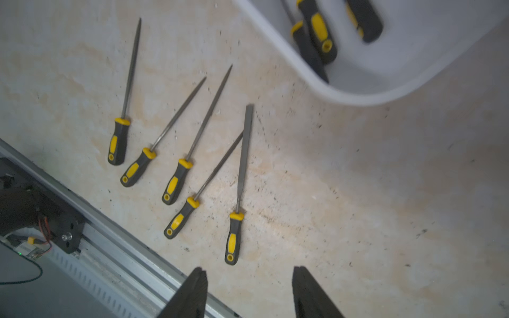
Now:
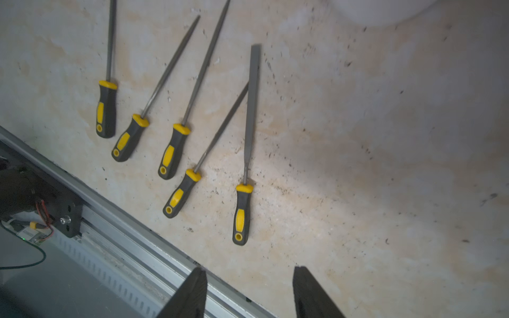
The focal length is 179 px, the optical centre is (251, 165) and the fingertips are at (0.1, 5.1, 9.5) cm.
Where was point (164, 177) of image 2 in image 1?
[166, 203]
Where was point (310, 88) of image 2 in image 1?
[291, 141]
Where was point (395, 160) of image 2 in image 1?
[355, 200]
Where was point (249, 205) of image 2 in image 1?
[240, 230]
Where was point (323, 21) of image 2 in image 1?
[301, 93]
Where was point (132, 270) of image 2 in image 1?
[128, 286]
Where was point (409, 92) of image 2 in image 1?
[363, 151]
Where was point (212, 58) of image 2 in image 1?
[214, 110]
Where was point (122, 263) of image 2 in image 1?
[118, 279]
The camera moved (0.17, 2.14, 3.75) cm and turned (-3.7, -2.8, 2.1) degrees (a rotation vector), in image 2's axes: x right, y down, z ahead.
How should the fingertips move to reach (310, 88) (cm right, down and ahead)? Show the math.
Same point in image 1: (291, 141)
Lens distortion: small, but non-square pixels can throw off triangulation
Depth ≈ 14.8 cm
Right of the camera ≈ 4.9 cm
Down from the camera ≈ -5.9 cm
From the fingertips = (right, down, depth) - fingertips = (4.9, -5.9, 14.8) - (0.1, 5.1, 9.5) = (4.8, -11.0, 5.3) cm
Between the fingers? no
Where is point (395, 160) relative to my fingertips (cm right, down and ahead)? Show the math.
Same point in image 1: (355, 200)
Lens distortion: small
Corrected for the turn = (355, 200) rotated by (3.7, 2.8, -2.1) degrees = (367, 185)
Parallax in x = 367 - 395 = -28 px
Pixels from centre = 367 - 251 = 116 px
Depth = (focal length · move right - pixels from centre · move ahead) / parallax = (179 · 0.17 - 116 · 3.75) / (-28) = (30.43 - 435) / (-28) = -404.57 / (-28) = 14.4 cm
Right of the camera = (x - centre x) · depth / focal length = (395 - 251) · 14.4 / 179 = 11.6 cm
Down from the camera = (y - centre y) · depth / focal length = (160 - 165) · 14.4 / 179 = -0.4 cm
From the fingertips = (right, down, depth) - fingertips = (11.6, -0.4, 14.4) - (0.1, 5.1, 9.5) = (11.5, -5.5, 4.9) cm
Between the fingers? no
